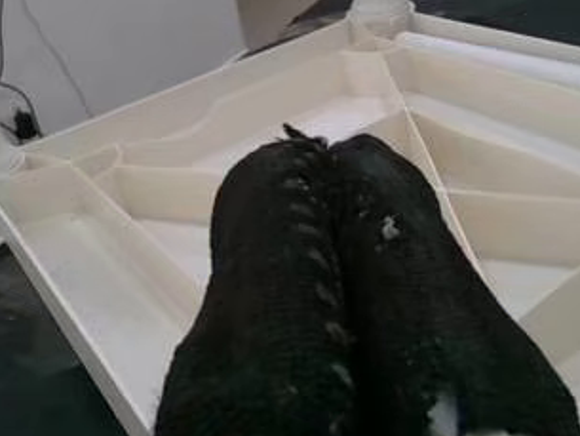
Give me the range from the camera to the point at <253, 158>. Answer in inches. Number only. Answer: 3.5
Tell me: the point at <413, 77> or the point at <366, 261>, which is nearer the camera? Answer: point at <366, 261>
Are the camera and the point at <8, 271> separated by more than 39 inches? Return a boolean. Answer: false
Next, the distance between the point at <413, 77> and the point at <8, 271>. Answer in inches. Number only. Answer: 10.7
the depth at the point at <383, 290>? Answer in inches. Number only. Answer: 2.7
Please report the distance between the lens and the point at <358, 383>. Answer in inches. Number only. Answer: 2.5
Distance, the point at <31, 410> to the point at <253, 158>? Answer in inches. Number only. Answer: 10.6
